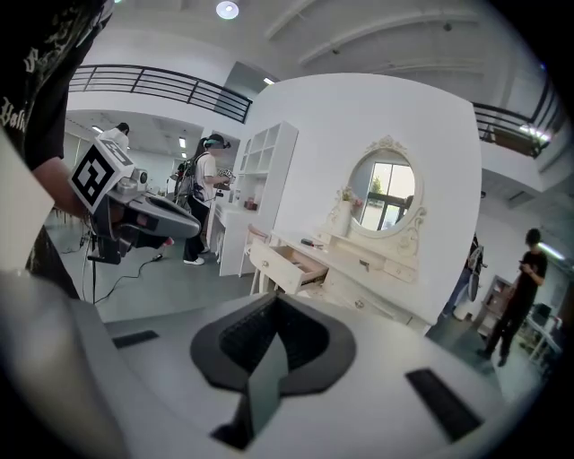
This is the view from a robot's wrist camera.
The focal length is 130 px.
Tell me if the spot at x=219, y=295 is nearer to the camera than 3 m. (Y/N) Y
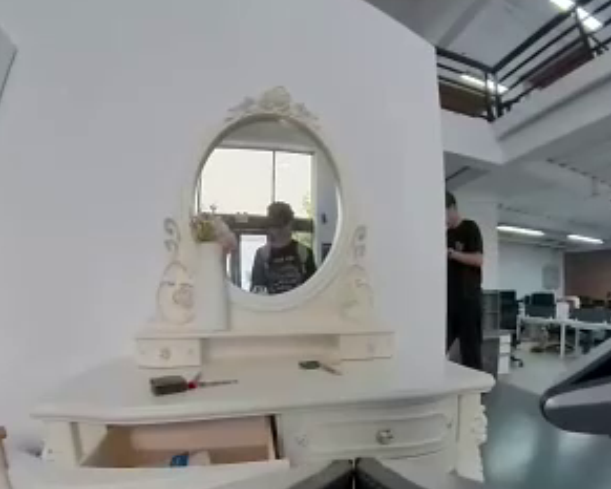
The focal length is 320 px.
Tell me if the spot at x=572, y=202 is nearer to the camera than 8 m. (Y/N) Y
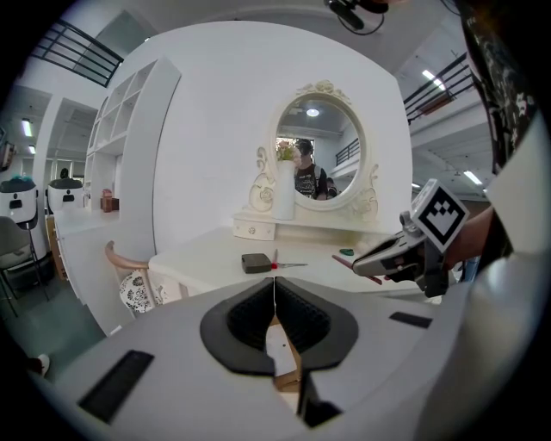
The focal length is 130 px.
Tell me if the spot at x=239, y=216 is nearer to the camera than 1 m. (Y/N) Y
